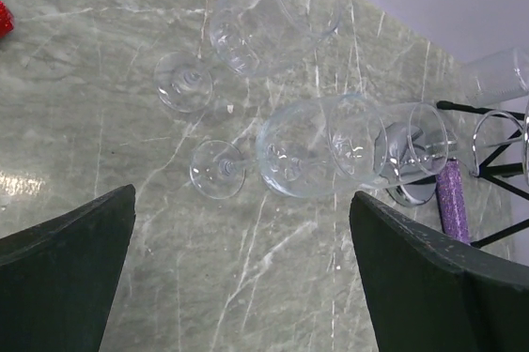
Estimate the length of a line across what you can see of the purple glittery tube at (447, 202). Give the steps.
True span ≈ 4.2 cm
Edge pixels: (438, 204), (463, 201)
Apparent span = √((463 - 438)² + (204 - 201)²) = 25 px
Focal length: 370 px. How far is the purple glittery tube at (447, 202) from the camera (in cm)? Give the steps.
Distance = focal length × true span / apparent span = 370 × 4.2 / 25 = 62.2 cm
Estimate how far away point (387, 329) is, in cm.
10.5
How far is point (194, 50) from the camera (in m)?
0.418
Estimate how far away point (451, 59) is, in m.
0.793
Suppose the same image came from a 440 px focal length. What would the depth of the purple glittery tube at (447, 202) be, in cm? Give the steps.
Distance = focal length × true span / apparent span = 440 × 4.2 / 25 = 73.9 cm
